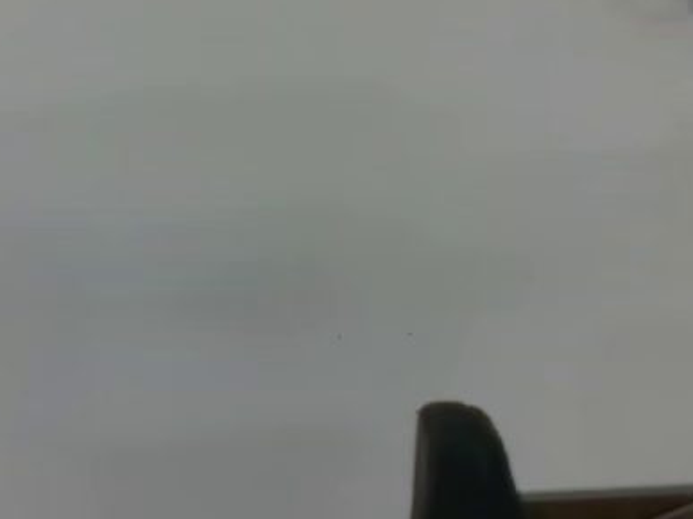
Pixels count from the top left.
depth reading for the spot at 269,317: 49 cm
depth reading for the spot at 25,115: 53 cm
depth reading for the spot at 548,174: 53 cm
